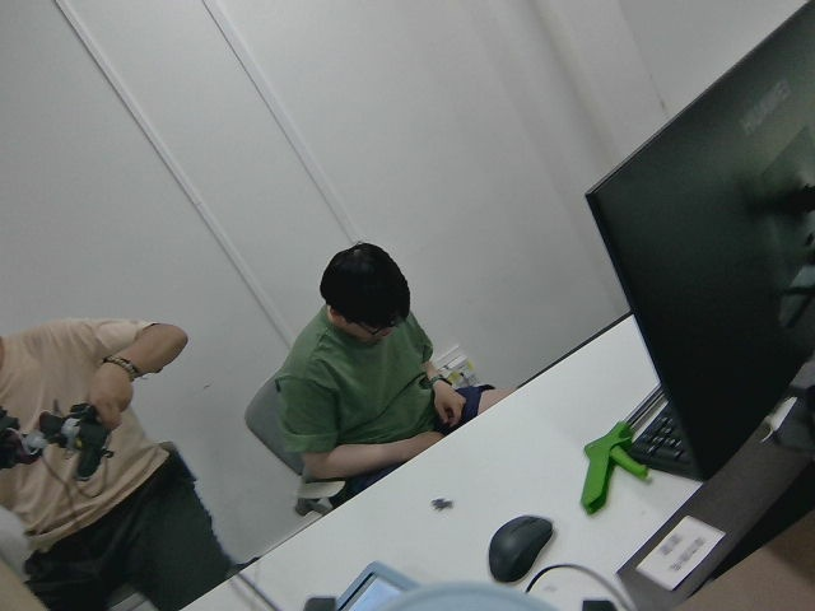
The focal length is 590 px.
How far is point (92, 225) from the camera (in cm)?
209.5
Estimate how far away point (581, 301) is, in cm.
255.1
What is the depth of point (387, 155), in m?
2.27
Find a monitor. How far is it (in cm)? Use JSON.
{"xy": [703, 217], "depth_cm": 54.2}
